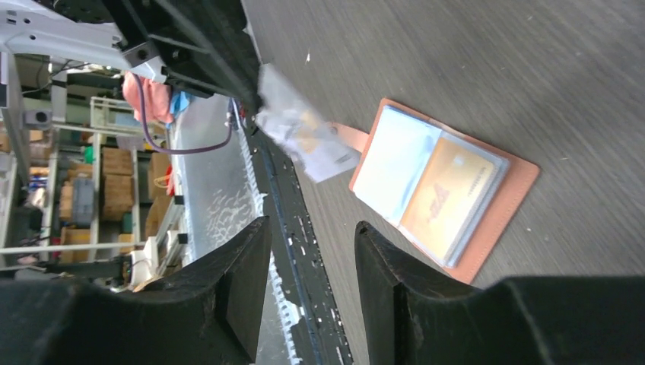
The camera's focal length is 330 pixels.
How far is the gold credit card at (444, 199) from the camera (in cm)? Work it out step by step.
True span: about 8.7 cm
Opposite edges: (422, 245), (469, 149)
Span in the image = sqrt((469 - 422)^2 + (245 - 149)^2) = 107 px
Depth = focal length * true span / span in the image = 330 * 8.7 / 107 = 26.8 cm
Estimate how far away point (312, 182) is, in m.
0.43
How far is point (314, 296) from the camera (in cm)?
41.4
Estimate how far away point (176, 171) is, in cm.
98.4
